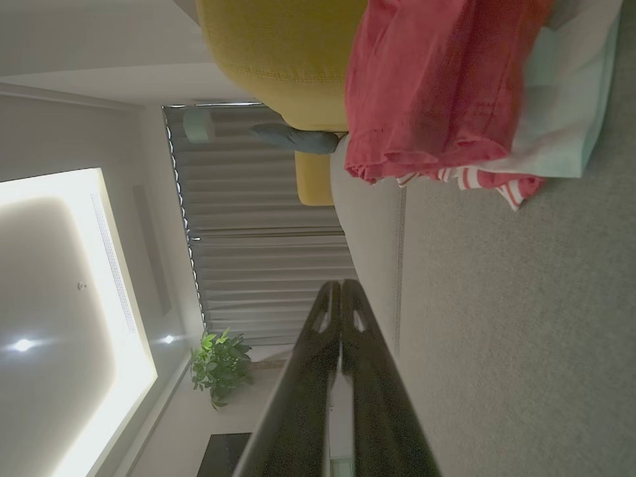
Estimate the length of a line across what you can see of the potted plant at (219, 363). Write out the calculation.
True size ≈ 74.8 cm
Edge pixels: (217, 335), (224, 405)
Size in the image = √((224 - 217)² + (405 - 335)²) = 70 px
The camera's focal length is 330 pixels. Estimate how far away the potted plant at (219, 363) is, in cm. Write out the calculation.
Distance = focal length · true size / size in the image = 330 · 74.8 / 70 = 352.6 cm
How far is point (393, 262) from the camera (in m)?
0.680
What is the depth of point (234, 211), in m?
3.813
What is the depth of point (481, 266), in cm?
22.1
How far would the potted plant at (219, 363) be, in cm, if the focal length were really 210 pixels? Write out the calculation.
Distance = focal length · true size / size in the image = 210 · 74.8 / 70 = 224.4 cm
